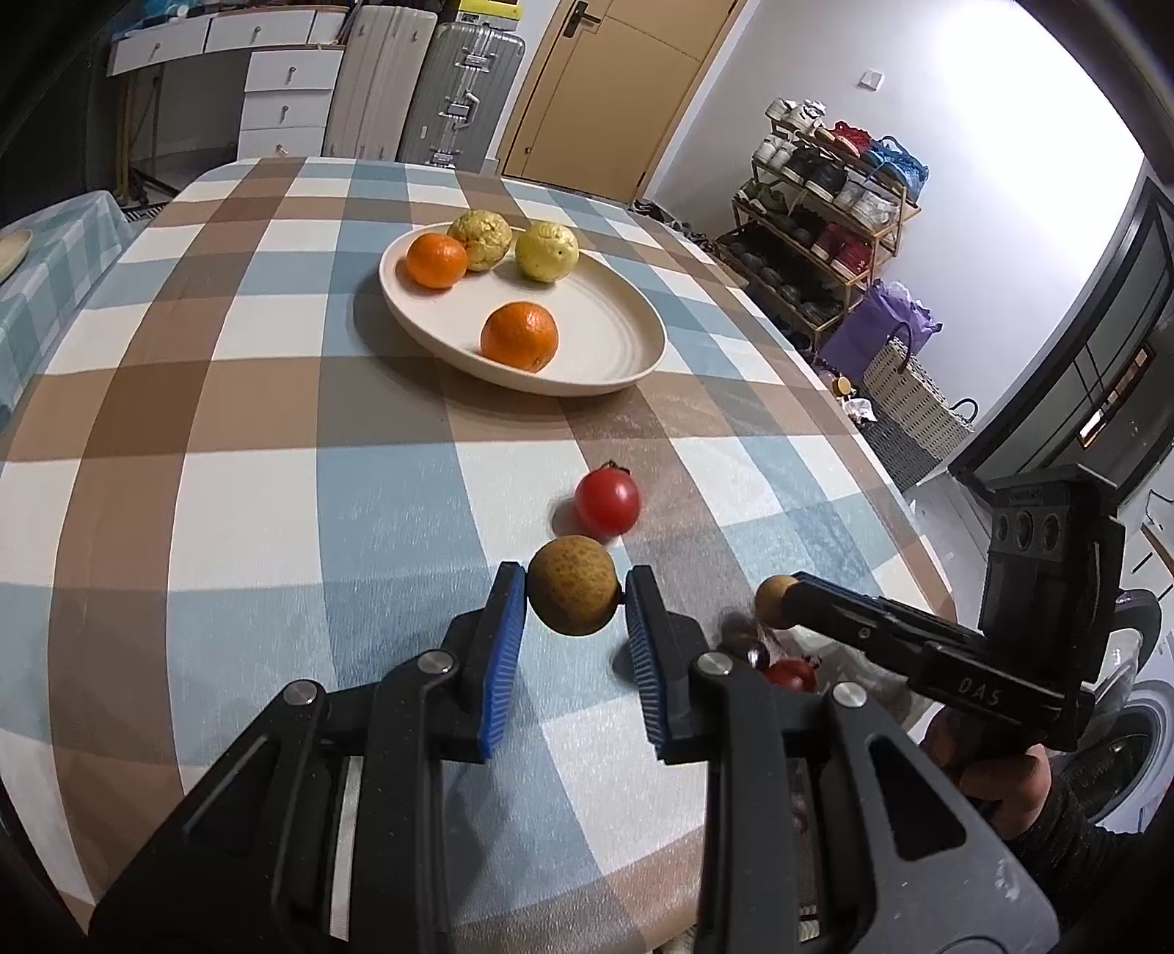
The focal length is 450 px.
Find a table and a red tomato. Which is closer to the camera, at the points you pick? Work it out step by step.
Table: at (221, 441), depth ≈ 15.7 cm
Red tomato: at (607, 501), depth ≈ 19.1 cm
Compare the depths: 15.7 < 19.1
Closer: table
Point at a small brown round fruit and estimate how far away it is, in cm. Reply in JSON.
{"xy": [573, 595], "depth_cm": 11.7}
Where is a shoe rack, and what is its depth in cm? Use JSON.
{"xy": [822, 213], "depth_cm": 143.1}
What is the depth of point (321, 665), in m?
0.12
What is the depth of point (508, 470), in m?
0.21
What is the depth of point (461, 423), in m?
0.22
